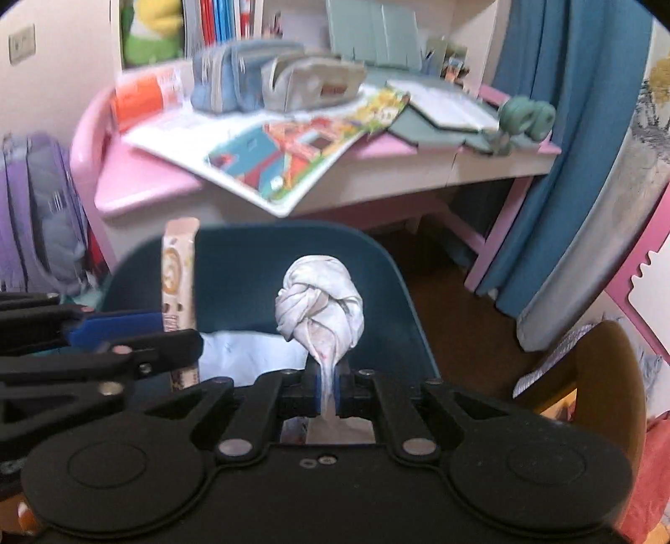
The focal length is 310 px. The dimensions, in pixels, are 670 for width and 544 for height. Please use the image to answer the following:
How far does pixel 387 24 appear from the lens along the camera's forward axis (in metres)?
0.640

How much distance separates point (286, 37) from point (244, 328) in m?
0.786

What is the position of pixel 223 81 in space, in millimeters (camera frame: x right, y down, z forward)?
(-140, -269, 332)

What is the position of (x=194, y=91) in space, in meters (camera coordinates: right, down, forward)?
(-0.197, -0.285, 0.362)

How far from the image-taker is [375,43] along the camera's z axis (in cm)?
65.2

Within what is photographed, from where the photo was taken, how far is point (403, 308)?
228 millimetres

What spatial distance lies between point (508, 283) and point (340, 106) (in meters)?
1.021

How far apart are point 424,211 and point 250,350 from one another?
1149 mm

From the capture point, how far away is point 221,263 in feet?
0.889

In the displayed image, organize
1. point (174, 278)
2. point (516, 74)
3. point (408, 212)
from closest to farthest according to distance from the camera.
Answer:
1. point (174, 278)
2. point (516, 74)
3. point (408, 212)

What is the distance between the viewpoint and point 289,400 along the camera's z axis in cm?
9.1

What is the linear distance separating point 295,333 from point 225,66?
380 millimetres

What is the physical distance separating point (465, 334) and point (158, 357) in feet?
3.907

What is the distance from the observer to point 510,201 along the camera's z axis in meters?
0.975

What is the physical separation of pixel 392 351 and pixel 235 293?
0.162 metres

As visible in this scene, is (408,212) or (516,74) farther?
(408,212)

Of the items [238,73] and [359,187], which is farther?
[359,187]

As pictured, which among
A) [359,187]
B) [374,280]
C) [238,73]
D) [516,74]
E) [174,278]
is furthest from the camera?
[516,74]

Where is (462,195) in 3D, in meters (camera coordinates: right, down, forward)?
(0.565, -0.381, 1.200)

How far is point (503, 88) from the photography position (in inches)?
32.34

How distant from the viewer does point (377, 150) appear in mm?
406

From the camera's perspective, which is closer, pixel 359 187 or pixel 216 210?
pixel 216 210

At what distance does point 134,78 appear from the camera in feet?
1.311
